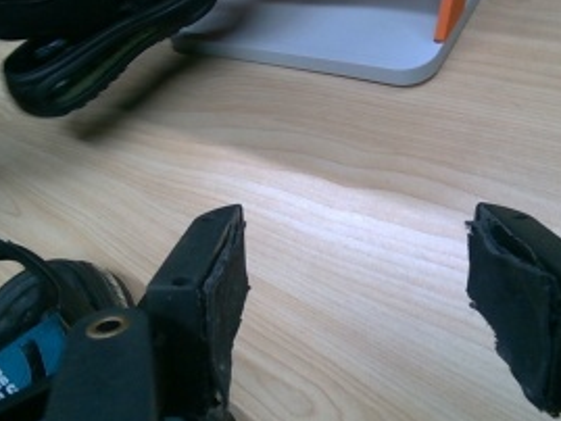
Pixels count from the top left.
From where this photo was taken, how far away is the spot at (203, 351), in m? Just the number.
0.072
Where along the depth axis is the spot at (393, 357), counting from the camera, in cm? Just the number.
19.6
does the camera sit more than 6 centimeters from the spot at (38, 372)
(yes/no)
yes
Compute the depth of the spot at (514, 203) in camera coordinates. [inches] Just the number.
8.6
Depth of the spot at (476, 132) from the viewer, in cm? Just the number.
25.0
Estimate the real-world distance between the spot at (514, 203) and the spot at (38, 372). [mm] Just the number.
214
